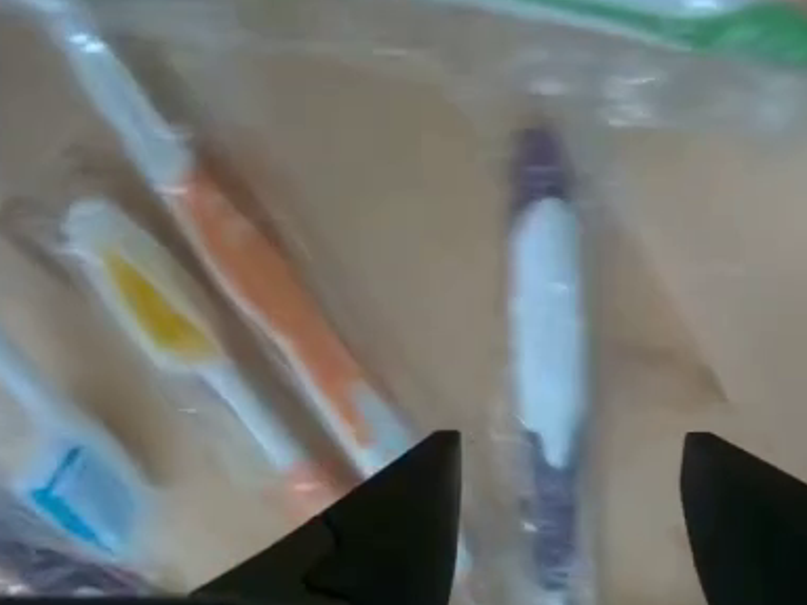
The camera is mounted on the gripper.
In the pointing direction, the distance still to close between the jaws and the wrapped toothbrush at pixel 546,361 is 3.5 cm.
